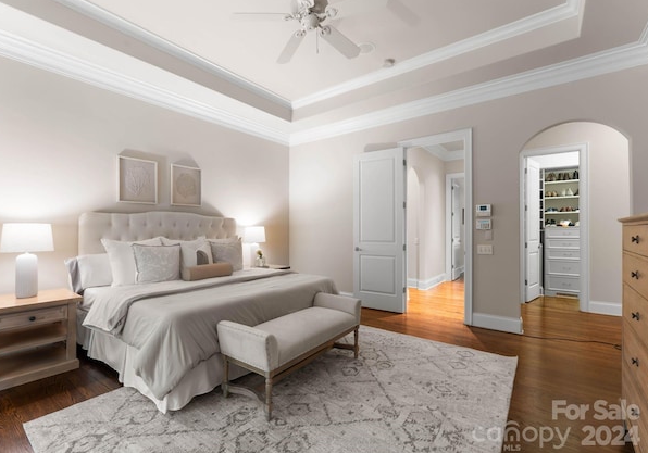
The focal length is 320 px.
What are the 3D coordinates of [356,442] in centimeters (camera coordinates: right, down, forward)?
(18, 123, 184)

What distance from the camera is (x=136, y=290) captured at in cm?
266

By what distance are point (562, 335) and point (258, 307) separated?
11.1 ft

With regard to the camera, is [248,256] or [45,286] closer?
[45,286]

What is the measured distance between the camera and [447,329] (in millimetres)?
3853

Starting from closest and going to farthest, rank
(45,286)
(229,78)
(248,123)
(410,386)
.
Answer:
(410,386) < (45,286) < (229,78) < (248,123)

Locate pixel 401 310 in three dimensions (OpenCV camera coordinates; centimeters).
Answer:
(109, 117, 454)

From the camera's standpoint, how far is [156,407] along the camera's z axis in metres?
2.16

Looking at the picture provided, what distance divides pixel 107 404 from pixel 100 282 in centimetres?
134

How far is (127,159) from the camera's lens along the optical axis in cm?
358

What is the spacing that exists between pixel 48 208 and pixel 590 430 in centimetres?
465

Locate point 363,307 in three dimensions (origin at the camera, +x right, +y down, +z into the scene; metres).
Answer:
(0.60, 1.24, 4.91)

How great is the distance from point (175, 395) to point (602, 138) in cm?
588

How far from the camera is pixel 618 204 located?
444 centimetres

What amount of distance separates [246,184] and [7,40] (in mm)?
2950

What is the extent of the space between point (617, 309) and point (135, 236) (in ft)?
20.2

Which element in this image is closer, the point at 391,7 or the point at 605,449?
the point at 605,449

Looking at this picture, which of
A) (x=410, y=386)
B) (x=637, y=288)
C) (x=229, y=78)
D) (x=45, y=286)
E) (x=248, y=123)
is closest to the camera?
(x=637, y=288)

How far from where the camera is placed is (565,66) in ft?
11.0

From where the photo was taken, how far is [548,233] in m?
5.62

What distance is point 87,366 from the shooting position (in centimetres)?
277

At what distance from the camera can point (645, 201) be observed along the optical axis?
307 centimetres

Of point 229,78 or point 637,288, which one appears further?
point 229,78
